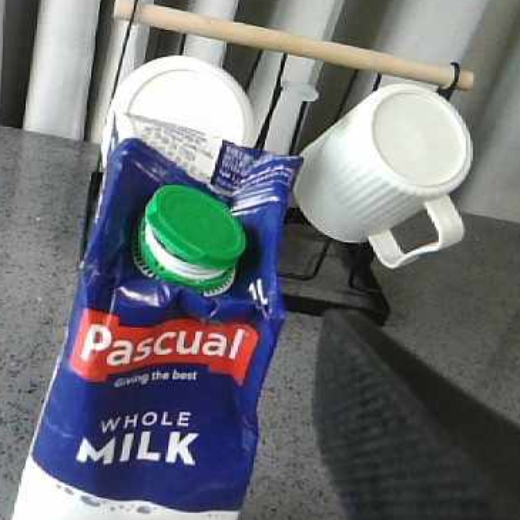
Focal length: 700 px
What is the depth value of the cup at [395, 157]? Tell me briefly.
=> Along the camera's viewing axis, the cup at [395, 157] is 0.420 m out.
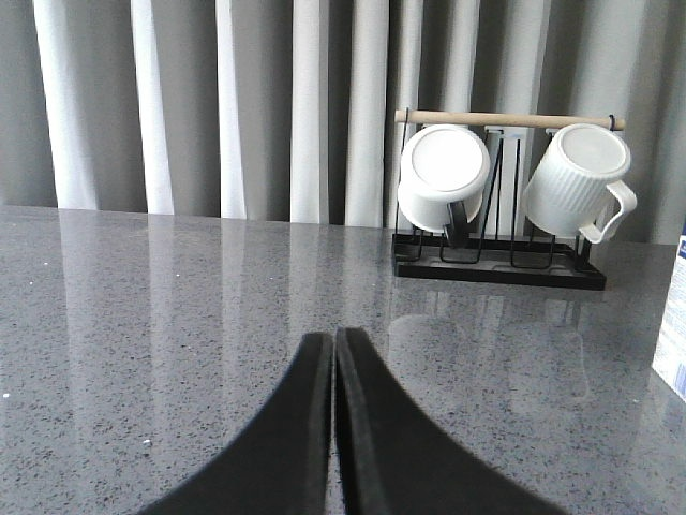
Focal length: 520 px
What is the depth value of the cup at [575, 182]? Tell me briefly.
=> Along the camera's viewing axis, the cup at [575, 182] is 0.516 m out.
